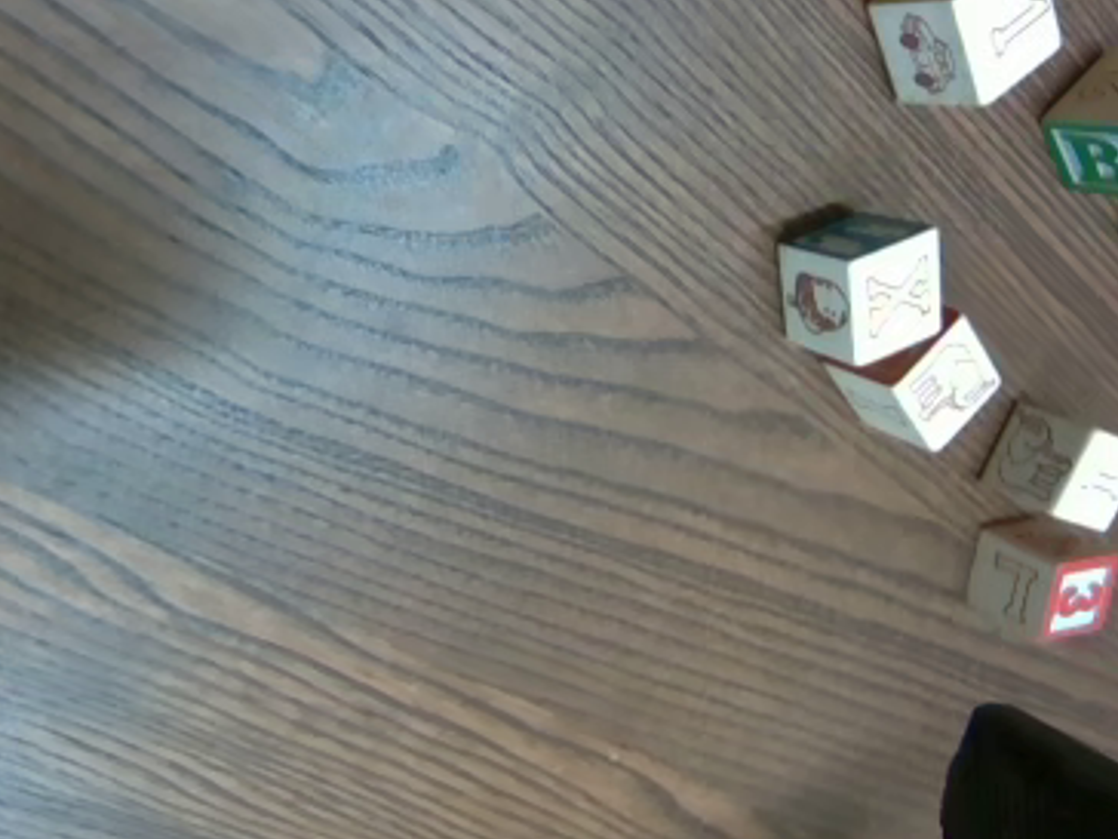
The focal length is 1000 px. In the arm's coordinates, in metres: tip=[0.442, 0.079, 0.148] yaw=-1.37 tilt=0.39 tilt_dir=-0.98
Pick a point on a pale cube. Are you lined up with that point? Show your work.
Pale cube: pixel (959, 16)
Spot straight below the gripper: (177, 357)
Gap right in the picture ≈ 0.188 m
Gap up in the picture ≈ 0.079 m
Picture right, in the arm's axes = (cos(yaw), sin(yaw)) = (cos(-1.37), sin(-1.37)) = (0.199, -0.980)
Picture up, in the arm's axes = (-sin(yaw), cos(yaw)) = (0.980, 0.199)
Move = gap right · picture right + gap up · picture up = 0.188 · (0.199, -0.980) + 0.079 · (0.980, 0.199) = (0.115, -0.169) m
Target = tip + move = (0.442, 0.079) + (0.115, -0.169) = (0.557, -0.090) m
Distance to move = √(0.115² + (-0.169)²) = 0.204 m
Lined up (within 0.02 m)? 0.204 ≥ 0.02, so no
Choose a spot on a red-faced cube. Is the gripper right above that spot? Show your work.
Red-faced cube: pixel (1042, 570)
Spot straight below the gripper: (177, 357)
Gap right in the picture ≈ 0.274 m
Gap up in the picture ≈ -0.088 m
Picture right, in the arm's axes = (cos(yaw), sin(yaw)) = (cos(-1.37), sin(-1.37)) = (0.199, -0.980)
Picture up, in the arm's axes = (-sin(yaw), cos(yaw)) = (0.980, 0.199)
Move = gap right · picture right + gap up · picture up = 0.274 · (0.199, -0.980) + (-0.088) · (0.980, 0.199) = (-0.032, -0.286) m
Target = tip + move = (0.442, 0.079) + (-0.032, -0.286) = (0.410, -0.207) m
Distance to move = √((-0.032)² + (-0.286)²) = 0.288 m
Lined up (within 0.02 m)? 0.288 ≥ 0.02, so no
